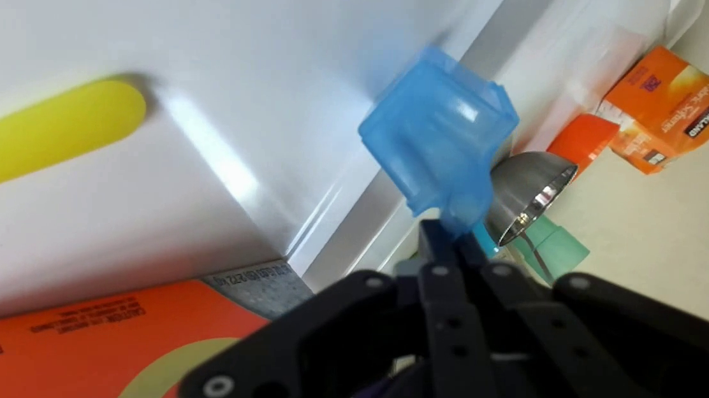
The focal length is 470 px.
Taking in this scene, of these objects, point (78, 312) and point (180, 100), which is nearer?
point (180, 100)

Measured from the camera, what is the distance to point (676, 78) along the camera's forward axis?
63.8 cm

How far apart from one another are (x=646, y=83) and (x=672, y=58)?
0.149 feet

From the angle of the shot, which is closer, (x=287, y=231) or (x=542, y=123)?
(x=287, y=231)

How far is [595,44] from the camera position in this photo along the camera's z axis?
46.1cm

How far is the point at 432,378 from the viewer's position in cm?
8.0

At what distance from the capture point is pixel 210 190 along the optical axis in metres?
0.21

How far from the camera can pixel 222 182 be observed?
0.21 meters

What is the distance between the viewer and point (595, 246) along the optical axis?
0.96 metres

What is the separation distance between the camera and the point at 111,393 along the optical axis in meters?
0.17

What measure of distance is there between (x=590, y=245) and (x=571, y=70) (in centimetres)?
61.2

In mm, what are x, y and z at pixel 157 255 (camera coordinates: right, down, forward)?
(-90, 26, 213)

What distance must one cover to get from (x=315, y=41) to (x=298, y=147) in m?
0.06

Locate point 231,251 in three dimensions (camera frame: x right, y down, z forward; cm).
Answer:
(-6.7, 2.9, 25.6)

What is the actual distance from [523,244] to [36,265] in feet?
2.35

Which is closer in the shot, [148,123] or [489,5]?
[148,123]

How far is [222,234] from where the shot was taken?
237 mm
